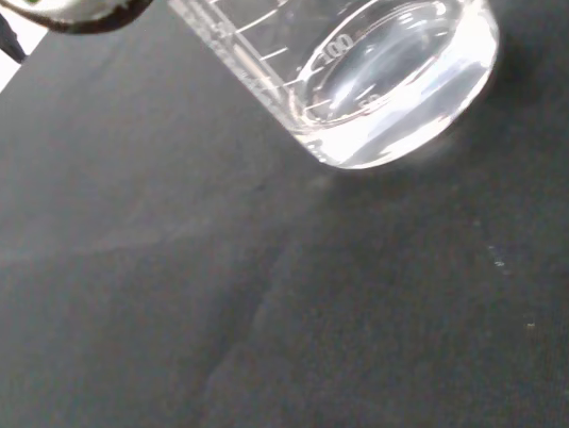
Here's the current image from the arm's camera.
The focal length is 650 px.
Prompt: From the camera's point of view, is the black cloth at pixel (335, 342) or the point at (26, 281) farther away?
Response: Farther: the point at (26, 281)

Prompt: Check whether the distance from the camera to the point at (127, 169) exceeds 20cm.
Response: Yes.

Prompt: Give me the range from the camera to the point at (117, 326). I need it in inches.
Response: It's 8.6in away.

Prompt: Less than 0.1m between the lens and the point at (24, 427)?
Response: No.

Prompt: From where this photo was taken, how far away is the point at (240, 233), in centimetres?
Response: Around 20.5cm.

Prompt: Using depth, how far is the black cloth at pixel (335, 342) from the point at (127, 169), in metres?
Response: The distance is about 0.178m.

